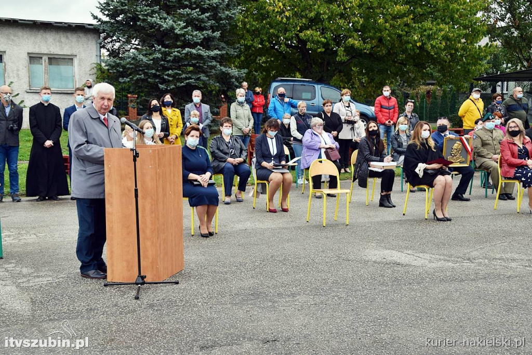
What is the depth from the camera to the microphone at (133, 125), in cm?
571.9
